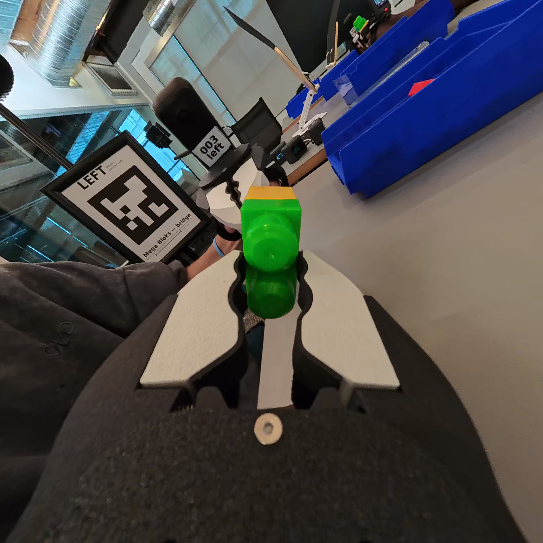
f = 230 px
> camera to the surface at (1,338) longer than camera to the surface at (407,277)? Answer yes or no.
Yes.
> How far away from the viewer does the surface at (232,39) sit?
Around 3774mm.
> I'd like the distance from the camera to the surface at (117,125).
Around 4171mm.
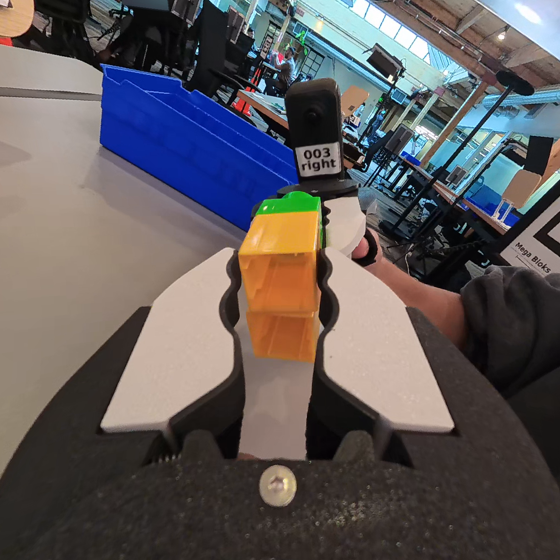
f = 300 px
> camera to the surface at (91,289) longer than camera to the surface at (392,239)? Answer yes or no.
No.
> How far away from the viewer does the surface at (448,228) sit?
Around 3398mm.
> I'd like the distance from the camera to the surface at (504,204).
Around 2377mm.
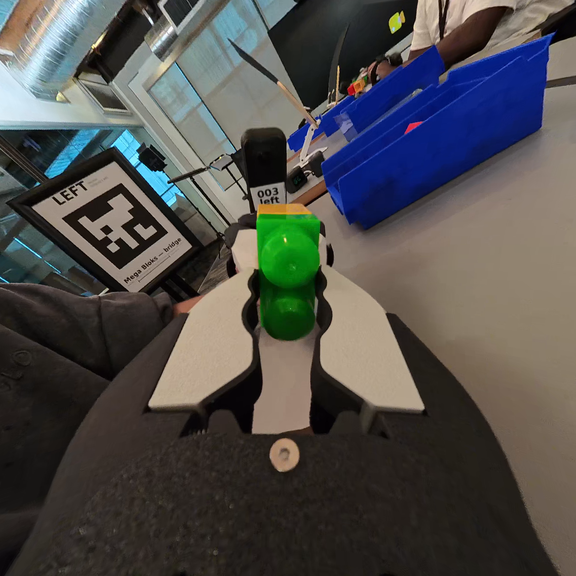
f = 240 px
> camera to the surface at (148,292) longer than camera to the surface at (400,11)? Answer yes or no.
No.
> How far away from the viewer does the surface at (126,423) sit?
Around 58mm.
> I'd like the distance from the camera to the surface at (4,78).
Around 2441mm.
